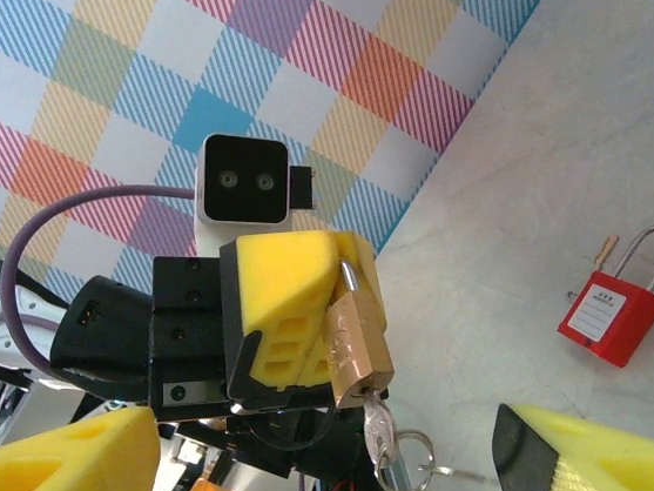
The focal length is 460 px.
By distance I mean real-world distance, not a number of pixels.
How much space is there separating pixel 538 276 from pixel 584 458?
32.1 centimetres

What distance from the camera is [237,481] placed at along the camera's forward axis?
2.586 ft

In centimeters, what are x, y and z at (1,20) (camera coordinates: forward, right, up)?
(58.3, -41.6, 28.7)

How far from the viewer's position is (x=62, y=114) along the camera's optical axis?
626 mm

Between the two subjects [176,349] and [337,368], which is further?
[176,349]

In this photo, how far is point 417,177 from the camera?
0.702 m

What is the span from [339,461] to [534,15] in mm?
570

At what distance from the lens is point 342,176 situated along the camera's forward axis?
2.270 feet

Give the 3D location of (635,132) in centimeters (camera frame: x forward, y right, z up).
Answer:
(34.0, 22.6, 8.3)

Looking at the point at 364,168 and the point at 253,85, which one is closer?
the point at 253,85

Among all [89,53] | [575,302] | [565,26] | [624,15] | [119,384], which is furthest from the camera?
[89,53]

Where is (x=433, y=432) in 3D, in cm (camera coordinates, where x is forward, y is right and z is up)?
(38.6, 9.0, -15.8)

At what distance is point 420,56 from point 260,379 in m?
0.595

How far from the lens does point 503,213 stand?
446mm

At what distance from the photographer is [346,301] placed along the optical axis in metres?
0.126

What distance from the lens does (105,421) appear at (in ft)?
0.267

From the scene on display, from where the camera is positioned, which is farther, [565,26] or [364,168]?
[364,168]

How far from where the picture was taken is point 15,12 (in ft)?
1.907

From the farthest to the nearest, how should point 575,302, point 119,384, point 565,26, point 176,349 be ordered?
point 565,26
point 575,302
point 119,384
point 176,349

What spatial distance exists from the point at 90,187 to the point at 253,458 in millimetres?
470

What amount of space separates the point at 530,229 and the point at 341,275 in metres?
0.314

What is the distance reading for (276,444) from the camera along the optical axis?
384mm

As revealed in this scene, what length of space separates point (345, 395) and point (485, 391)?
27.2cm
